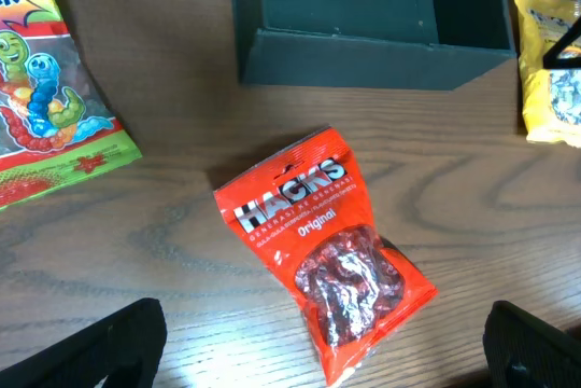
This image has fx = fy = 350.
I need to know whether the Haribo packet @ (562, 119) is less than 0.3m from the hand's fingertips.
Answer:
No
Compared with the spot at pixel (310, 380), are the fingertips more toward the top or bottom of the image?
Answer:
Top
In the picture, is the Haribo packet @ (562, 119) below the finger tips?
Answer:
No
